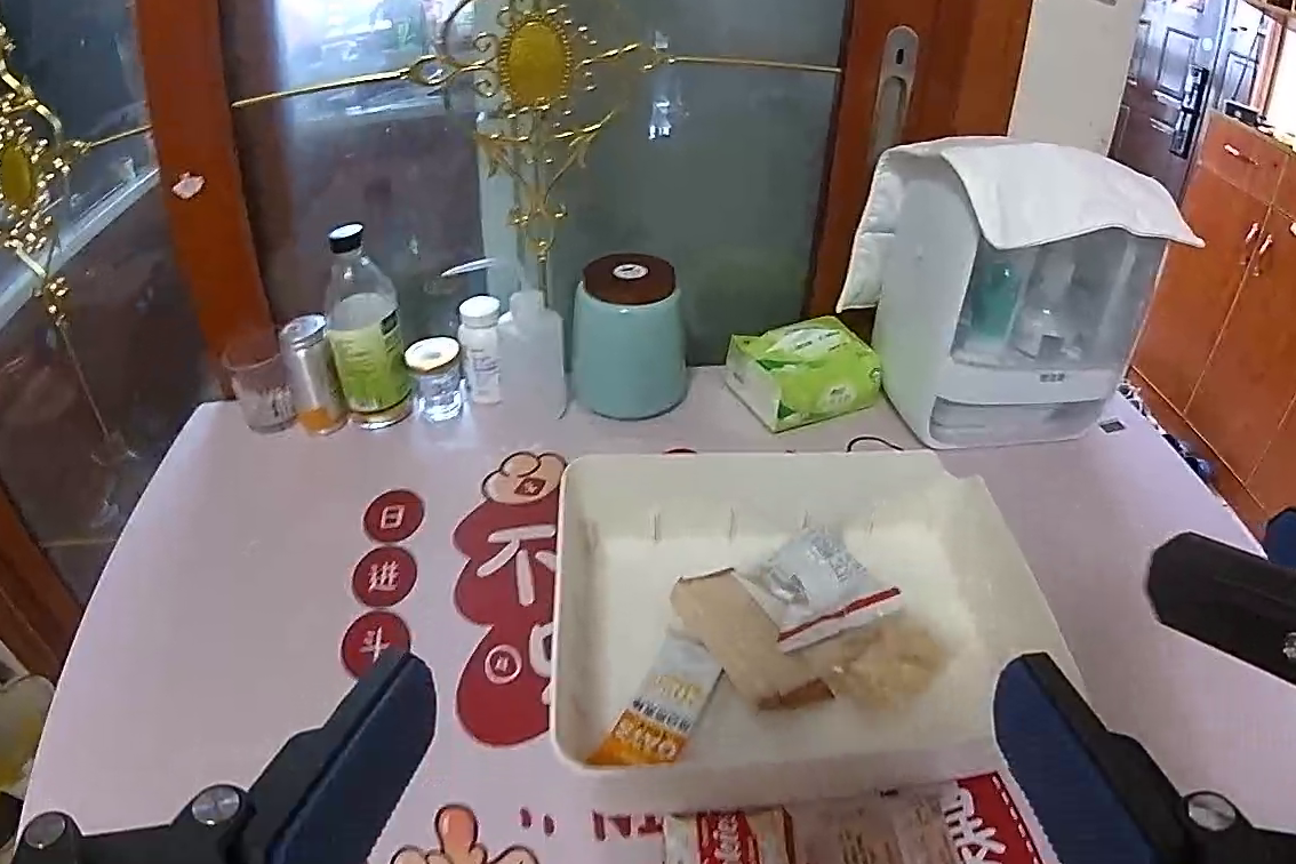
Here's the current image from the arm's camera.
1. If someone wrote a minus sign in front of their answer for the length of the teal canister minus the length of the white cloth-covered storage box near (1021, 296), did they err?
No
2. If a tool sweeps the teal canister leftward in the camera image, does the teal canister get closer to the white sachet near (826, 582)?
No
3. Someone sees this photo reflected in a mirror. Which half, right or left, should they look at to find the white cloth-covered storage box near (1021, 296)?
Left
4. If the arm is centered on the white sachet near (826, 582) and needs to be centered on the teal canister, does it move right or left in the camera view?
Left
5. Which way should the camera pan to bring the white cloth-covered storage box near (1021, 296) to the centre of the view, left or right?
Right
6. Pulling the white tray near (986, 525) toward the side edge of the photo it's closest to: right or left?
Right
